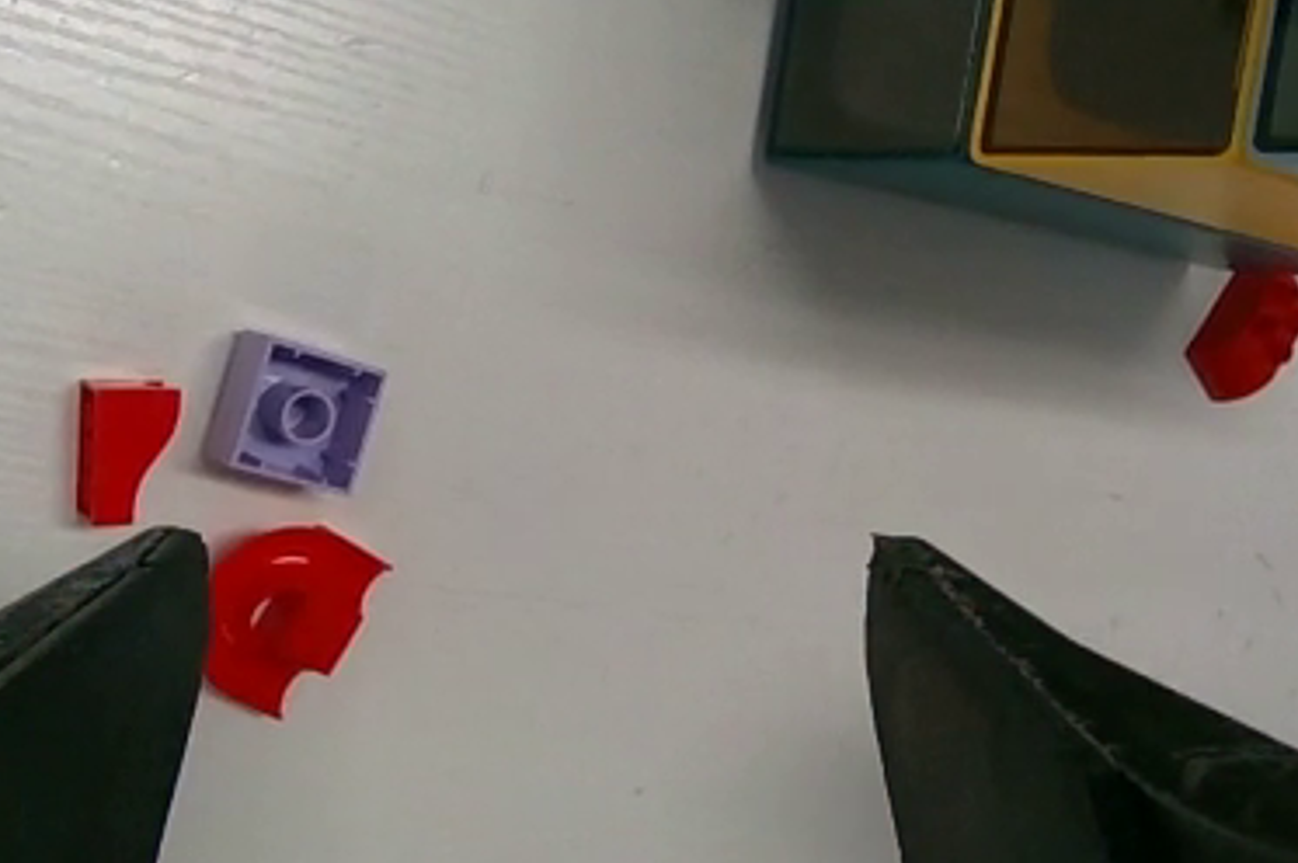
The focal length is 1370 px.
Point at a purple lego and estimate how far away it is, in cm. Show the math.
Pixel: (294, 415)
Opposite edges: (222, 395), (362, 435)
Span in the image = sqrt((362 - 222)^2 + (435 - 395)^2) = 146 px
Physical span ≈ 3.5 cm
Distance = focal length * physical span / span in the image = 1370 * 3.5 / 146 = 32.8 cm
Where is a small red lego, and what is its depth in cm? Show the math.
Pixel: (1257, 318)
Opposite edges: (1212, 312), (1289, 360)
Span in the image = sqrt((1289 - 1212)^2 + (360 - 312)^2) = 91 px
Physical span ≈ 3.7 cm
Distance = focal length * physical span / span in the image = 1370 * 3.7 / 91 = 55.7 cm
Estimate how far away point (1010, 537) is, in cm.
49.9
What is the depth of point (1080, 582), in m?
0.525
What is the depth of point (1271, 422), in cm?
58.1
